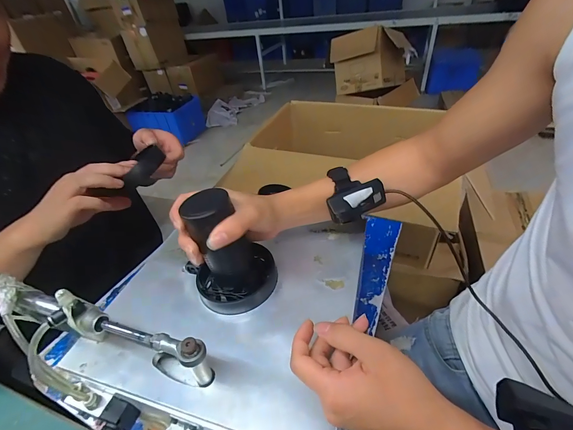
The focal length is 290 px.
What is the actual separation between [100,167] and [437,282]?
983 millimetres

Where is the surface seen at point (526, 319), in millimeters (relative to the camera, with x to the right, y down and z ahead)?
(250, 109, 295)

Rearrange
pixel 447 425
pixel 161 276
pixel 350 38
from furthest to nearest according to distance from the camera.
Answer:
pixel 350 38 > pixel 161 276 > pixel 447 425

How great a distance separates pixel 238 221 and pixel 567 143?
28.3 cm

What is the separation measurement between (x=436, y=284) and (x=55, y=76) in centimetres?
116.3

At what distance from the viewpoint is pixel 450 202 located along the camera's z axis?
62.3 cm

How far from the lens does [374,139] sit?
4.097 feet

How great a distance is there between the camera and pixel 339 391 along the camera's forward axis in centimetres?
21.3

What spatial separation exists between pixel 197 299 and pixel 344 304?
0.179 m

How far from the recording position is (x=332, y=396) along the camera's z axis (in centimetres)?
21.7

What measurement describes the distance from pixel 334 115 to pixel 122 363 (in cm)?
110.4

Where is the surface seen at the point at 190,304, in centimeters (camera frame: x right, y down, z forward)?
(-11.8, 11.1, 35.4)

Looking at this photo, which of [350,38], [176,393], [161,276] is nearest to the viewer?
[176,393]

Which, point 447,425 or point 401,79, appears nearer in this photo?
point 447,425

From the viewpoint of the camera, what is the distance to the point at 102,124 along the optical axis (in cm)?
69.9

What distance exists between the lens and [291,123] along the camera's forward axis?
1166mm

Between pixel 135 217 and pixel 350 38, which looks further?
pixel 350 38

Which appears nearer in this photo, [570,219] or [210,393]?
[570,219]

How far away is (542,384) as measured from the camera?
0.863 ft

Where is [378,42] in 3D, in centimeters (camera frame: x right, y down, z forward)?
(67.0, -125.5, 206.4)

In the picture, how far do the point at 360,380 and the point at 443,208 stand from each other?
529 millimetres

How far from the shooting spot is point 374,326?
0.469 meters

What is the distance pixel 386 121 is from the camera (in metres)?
1.205
